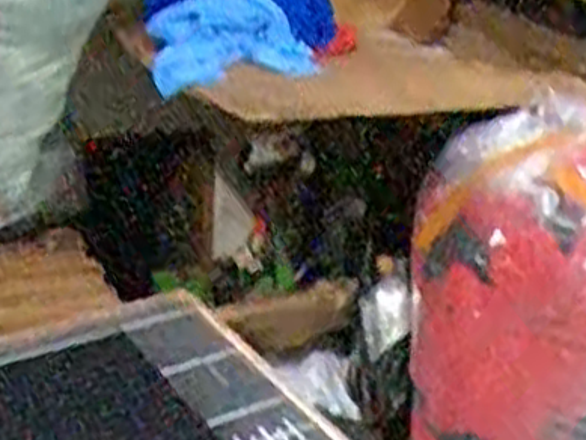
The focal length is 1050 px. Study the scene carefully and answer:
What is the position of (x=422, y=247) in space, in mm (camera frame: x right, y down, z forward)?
(216, 46, 1767)

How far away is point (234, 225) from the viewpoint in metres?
2.04

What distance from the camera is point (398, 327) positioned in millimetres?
1941

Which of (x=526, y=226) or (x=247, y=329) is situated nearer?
(x=526, y=226)

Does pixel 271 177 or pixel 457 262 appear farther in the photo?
pixel 271 177

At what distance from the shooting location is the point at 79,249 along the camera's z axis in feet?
5.70

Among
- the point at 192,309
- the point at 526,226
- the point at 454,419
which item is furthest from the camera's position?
the point at 454,419

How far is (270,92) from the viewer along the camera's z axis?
181.1cm

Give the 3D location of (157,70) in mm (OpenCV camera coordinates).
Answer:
(-221, -245, 1714)

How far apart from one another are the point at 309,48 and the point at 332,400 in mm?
673

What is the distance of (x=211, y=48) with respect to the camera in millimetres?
1753

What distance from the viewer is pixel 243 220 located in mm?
2034

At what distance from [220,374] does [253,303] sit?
0.91m

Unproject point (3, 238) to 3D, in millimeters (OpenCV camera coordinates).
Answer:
(-485, 32, 1763)

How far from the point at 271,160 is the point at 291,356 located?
478 mm

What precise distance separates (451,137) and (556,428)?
502mm

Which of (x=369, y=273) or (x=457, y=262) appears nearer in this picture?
(x=457, y=262)

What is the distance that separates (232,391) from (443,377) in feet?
2.19

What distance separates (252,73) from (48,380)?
861mm

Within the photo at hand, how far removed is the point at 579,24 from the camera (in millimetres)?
2038

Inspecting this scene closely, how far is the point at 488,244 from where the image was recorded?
1590 mm

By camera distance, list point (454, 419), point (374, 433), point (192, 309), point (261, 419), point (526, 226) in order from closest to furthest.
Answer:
point (261, 419), point (192, 309), point (526, 226), point (454, 419), point (374, 433)

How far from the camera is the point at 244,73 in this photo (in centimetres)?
178.0
